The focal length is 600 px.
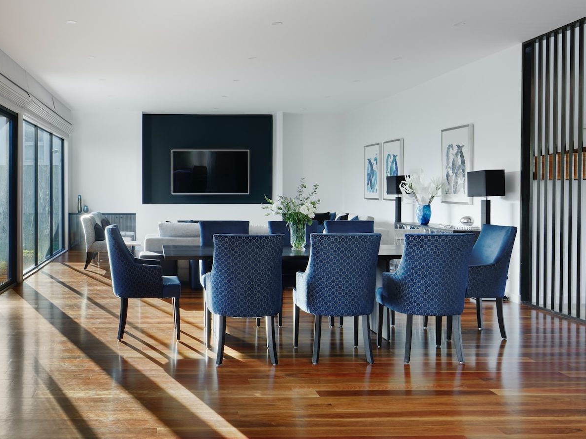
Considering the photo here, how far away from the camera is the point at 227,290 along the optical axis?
3.98 metres

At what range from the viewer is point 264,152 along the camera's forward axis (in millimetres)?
11735

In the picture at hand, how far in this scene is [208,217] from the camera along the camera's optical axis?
1166 cm

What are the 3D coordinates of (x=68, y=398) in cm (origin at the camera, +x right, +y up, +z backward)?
(-123, -98, -326)

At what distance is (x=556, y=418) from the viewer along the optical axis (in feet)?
9.94

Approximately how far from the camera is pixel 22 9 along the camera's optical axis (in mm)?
4852

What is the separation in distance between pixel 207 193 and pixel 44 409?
8687 millimetres

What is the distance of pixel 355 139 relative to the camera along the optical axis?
1116 centimetres

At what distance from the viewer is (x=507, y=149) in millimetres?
6421

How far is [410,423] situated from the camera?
295cm

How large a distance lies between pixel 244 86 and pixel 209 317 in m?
4.74

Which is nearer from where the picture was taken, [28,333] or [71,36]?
[28,333]

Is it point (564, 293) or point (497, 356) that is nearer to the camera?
point (497, 356)

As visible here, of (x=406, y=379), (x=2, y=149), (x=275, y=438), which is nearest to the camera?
(x=275, y=438)

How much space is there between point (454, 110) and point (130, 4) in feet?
14.2

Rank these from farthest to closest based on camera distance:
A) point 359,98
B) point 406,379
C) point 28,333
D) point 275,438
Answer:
point 359,98, point 28,333, point 406,379, point 275,438

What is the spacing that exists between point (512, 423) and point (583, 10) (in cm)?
373

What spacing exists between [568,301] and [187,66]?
194 inches

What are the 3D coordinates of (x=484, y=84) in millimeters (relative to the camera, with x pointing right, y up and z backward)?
(2194, 1549, -6831)

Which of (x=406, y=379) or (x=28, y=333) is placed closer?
(x=406, y=379)

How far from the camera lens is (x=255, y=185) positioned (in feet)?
38.6

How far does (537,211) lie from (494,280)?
165cm

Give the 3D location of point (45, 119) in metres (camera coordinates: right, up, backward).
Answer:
(-3.62, 1.46, -8.72)
